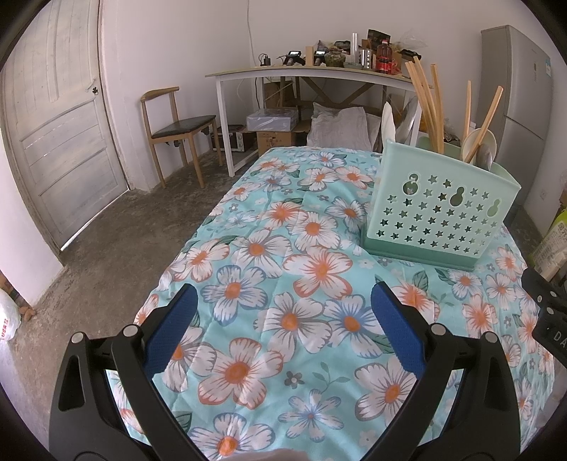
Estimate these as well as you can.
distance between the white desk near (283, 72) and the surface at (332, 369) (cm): 118.3
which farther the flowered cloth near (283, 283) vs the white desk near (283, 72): white desk
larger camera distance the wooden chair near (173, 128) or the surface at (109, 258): wooden chair near (173, 128)
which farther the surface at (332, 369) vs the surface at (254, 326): surface at (254, 326)
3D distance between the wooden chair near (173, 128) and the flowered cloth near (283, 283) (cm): 144.8
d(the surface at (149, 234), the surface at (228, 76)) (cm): 100.1
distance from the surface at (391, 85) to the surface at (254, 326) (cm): 106.4
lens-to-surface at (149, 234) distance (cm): 102.4
